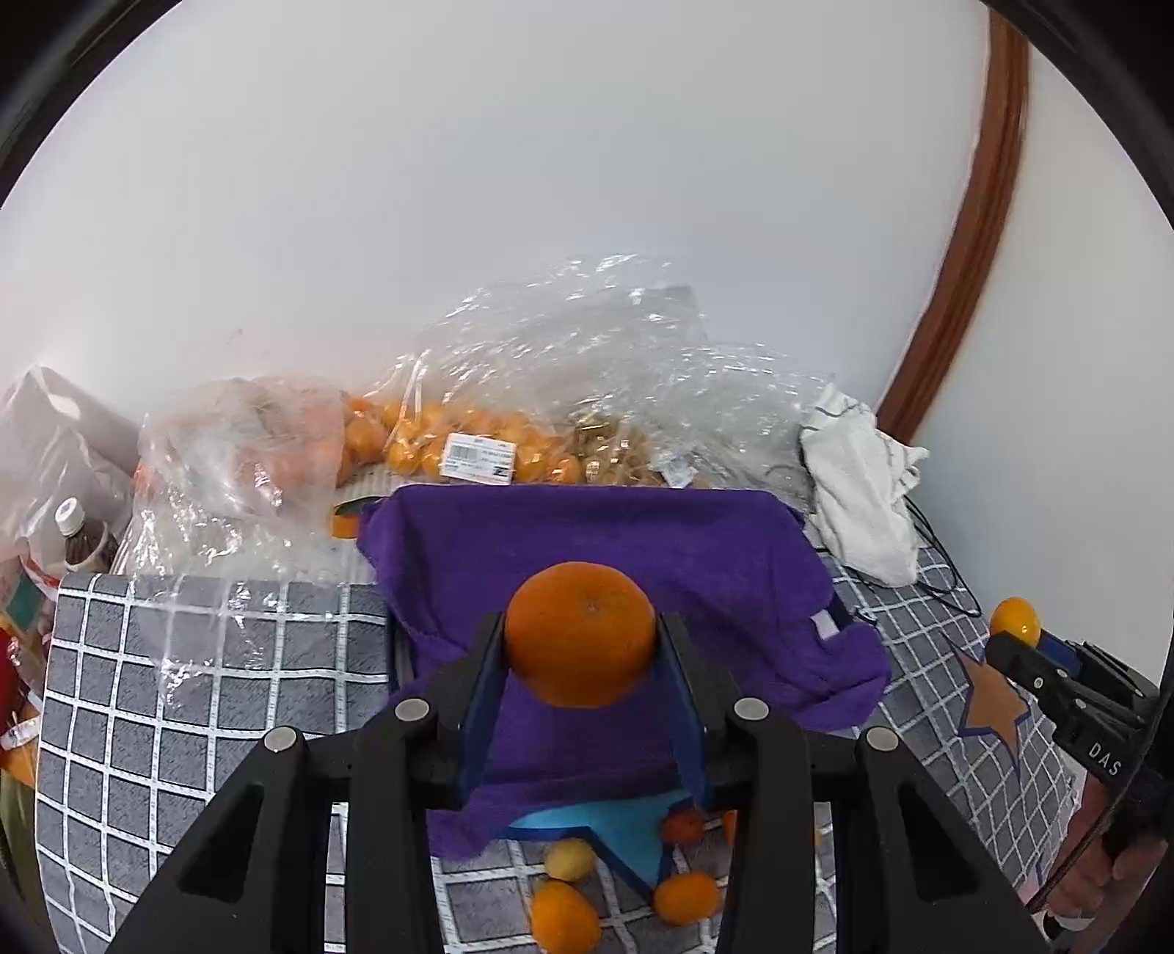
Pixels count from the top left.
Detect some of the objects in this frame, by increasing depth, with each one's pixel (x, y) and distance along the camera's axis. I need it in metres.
clear plastic bag: [237, 478], 0.239 m
purple towel: [746, 583], 0.349 m
white cloth: [862, 476], 0.393 m
clear plastic bag: [560, 367], 0.399 m

